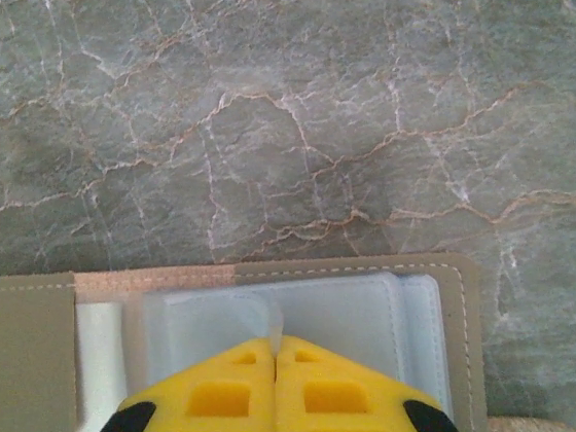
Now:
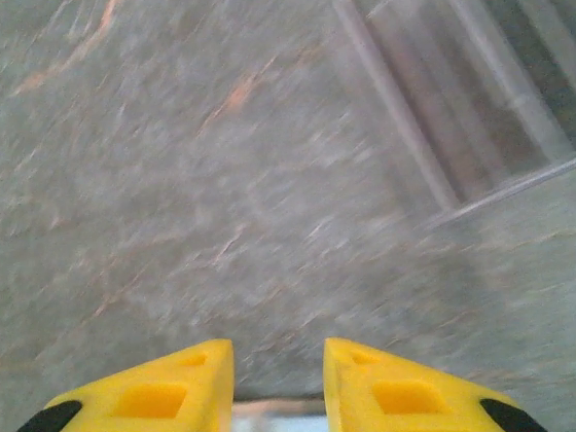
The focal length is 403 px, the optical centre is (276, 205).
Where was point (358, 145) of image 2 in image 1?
out of view
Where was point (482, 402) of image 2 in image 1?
on the gripper
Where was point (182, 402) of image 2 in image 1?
on the gripper
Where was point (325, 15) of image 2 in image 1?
out of view
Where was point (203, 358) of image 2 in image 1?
on the gripper
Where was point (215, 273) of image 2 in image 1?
[37, 16]
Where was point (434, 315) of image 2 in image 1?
[467, 92]
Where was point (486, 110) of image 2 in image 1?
out of view
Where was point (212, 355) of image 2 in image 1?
on the gripper
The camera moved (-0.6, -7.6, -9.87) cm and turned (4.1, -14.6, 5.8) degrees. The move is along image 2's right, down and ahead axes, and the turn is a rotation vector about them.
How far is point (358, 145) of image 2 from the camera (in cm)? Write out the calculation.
Match in image 1: out of view, so can't triangulate
Depth by eye ≈ 19.5 cm
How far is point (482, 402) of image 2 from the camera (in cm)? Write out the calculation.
Match in image 1: it moves with the camera, so can't triangulate
Depth by eye ≈ 6.3 cm
